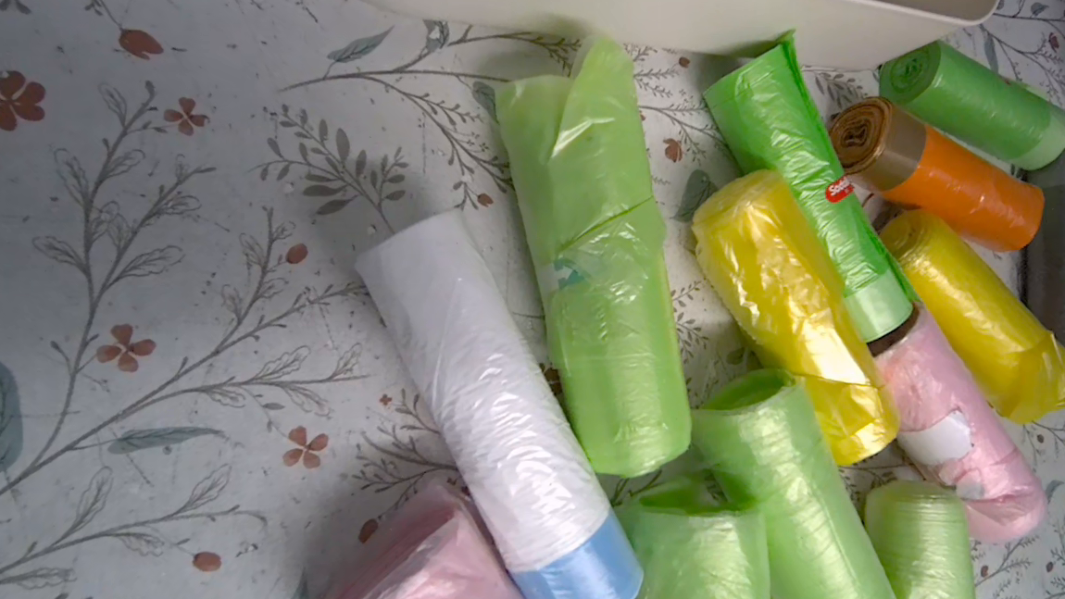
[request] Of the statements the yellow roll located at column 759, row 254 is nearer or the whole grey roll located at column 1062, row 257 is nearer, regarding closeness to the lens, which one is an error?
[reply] the whole grey roll is nearer
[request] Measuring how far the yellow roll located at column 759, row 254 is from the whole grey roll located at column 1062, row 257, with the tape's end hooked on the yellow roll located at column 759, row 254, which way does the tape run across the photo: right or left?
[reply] right
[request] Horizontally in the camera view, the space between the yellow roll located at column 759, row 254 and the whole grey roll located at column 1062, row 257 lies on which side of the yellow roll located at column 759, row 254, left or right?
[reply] right
